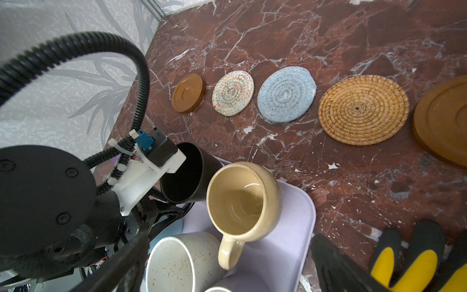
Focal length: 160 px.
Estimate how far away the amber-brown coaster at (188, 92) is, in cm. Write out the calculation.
Actual span: about 10.7 cm
Edges: (178, 111), (199, 75)
Apparent span = sqrt((199 - 178)^2 + (111 - 75)^2) = 42 px
Depth = focal length * actual span / apparent span = 160 * 10.7 / 42 = 40.8 cm
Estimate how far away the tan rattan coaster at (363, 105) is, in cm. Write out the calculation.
Actual span: about 10.4 cm
Edges: (357, 76), (370, 144)
Apparent span = sqrt((370 - 357)^2 + (144 - 76)^2) = 69 px
Depth = focal length * actual span / apparent span = 160 * 10.4 / 69 = 24.1 cm
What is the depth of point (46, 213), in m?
0.094
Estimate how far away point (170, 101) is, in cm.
49.1
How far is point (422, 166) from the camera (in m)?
0.201
